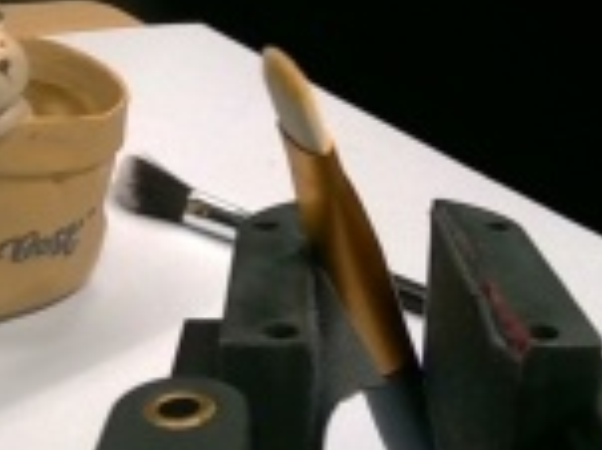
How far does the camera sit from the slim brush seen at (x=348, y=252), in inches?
roughly 3.9in
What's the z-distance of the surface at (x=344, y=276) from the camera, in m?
roughly 0.101m
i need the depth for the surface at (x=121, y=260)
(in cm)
roughly 34.5cm
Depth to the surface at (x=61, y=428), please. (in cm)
roughly 26.1cm
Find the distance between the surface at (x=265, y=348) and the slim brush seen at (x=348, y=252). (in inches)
roughly 1.0in
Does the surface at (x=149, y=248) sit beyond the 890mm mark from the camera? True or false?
false
